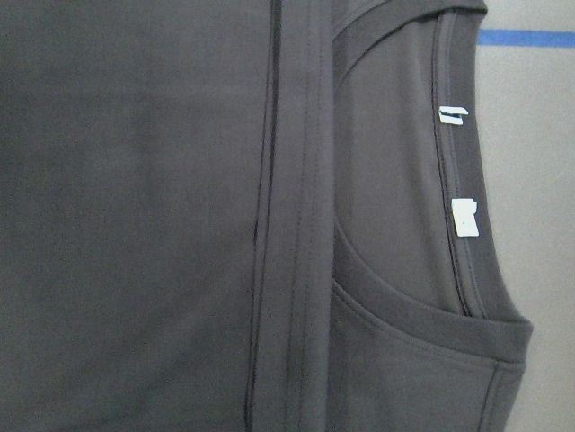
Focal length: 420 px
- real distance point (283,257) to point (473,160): 11.0 cm
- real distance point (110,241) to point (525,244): 20.1 cm
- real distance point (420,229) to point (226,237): 9.5 cm
